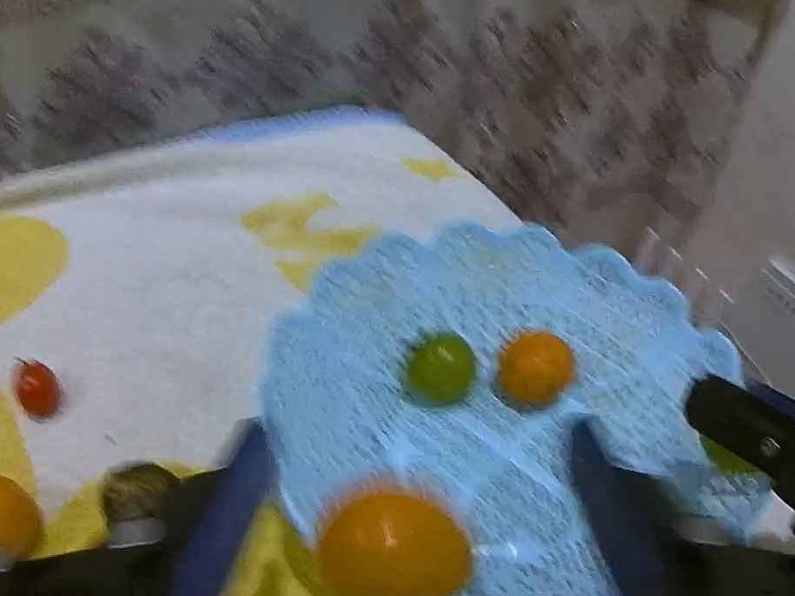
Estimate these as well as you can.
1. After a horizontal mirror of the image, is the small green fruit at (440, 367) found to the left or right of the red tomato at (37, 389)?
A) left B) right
A) left
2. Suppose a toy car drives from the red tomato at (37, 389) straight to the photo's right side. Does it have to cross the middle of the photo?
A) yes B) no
A) yes
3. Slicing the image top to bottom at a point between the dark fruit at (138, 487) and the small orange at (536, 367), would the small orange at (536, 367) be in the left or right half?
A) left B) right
B) right
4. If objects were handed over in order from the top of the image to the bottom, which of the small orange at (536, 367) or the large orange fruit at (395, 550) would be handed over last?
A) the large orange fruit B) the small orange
A) the large orange fruit
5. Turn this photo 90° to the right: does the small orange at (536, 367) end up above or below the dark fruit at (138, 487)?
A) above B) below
B) below
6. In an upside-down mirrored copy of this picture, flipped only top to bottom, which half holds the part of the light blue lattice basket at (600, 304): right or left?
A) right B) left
A) right
